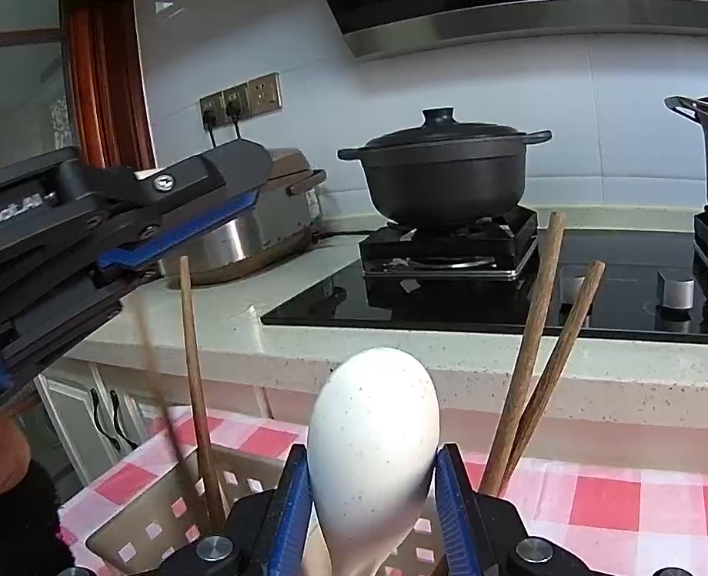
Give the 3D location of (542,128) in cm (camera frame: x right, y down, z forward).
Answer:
(34.9, -31.0, 81.7)

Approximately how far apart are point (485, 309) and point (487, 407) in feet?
0.458

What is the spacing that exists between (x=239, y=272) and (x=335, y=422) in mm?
725

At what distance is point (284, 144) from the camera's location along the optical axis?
1.092 meters

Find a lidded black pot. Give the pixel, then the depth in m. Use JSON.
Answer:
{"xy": [444, 167], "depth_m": 0.560}

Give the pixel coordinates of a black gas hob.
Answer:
[601,305]

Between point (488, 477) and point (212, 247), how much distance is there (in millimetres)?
715

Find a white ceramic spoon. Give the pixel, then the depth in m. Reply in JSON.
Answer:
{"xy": [374, 436], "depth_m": 0.107}

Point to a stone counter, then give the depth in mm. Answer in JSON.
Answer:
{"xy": [601, 375], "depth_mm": 319}

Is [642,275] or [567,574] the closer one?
[567,574]

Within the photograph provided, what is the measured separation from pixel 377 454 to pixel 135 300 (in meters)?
0.846

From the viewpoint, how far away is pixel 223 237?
2.571 feet

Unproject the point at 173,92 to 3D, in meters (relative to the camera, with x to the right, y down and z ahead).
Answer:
(-0.509, -0.563, 1.203)

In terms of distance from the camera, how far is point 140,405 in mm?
686

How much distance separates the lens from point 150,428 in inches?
27.35

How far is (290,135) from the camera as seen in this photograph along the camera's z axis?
42.41 inches

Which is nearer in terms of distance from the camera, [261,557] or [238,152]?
[261,557]

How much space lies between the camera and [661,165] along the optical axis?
0.724m

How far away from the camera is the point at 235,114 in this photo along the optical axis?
1121mm

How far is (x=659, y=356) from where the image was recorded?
12.81 inches

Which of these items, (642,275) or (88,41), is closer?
(642,275)
